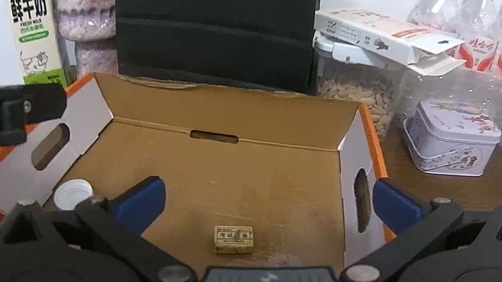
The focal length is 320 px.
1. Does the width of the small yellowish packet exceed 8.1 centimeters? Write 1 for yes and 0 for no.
0
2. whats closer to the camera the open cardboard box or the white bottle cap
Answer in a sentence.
Checking the open cardboard box against the white bottle cap, the one with less depth is the white bottle cap.
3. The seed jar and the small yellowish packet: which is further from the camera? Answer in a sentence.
Checking the seed jar against the small yellowish packet, the farther from the camera turns out to be the seed jar.
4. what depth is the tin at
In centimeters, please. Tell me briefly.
The camera depth at the tin is 32.0 centimeters.
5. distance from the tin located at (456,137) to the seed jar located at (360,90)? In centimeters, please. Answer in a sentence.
Measured point to point, the tin and the seed jar are 12.8 centimeters apart.
